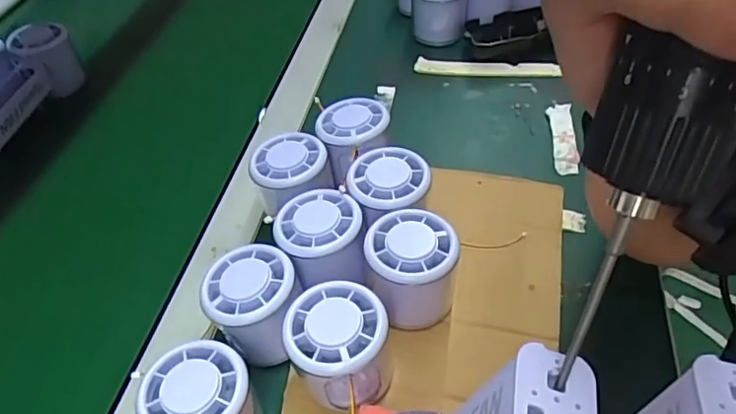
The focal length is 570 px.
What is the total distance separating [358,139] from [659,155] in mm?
293

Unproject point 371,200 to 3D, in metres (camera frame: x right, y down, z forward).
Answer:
(0.002, -0.004, 0.374)

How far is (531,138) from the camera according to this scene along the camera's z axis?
491 millimetres

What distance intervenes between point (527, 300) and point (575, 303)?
0.033m

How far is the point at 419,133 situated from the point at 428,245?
0.189 metres

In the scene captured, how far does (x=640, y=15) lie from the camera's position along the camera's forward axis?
0.124m

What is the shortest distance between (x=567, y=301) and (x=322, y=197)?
181 millimetres

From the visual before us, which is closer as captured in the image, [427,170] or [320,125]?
[427,170]

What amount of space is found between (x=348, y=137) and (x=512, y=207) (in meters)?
0.138

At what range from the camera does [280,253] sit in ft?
1.151

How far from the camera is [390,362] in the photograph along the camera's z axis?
1.170ft

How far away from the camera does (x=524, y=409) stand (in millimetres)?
168

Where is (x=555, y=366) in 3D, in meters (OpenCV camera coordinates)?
(0.059, 0.050, 0.178)

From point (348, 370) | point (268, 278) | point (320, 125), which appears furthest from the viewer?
point (320, 125)

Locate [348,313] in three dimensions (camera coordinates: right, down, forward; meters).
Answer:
(-0.011, 0.059, 0.313)

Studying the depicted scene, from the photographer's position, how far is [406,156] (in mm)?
396

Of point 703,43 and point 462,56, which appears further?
point 462,56

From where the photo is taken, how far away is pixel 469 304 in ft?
1.242

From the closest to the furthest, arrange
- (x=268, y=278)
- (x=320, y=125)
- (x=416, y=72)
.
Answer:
(x=268, y=278), (x=320, y=125), (x=416, y=72)

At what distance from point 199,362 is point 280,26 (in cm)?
129.4

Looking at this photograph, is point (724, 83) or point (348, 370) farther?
point (348, 370)

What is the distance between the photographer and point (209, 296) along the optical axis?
0.341 metres

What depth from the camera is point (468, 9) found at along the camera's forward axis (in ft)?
1.909
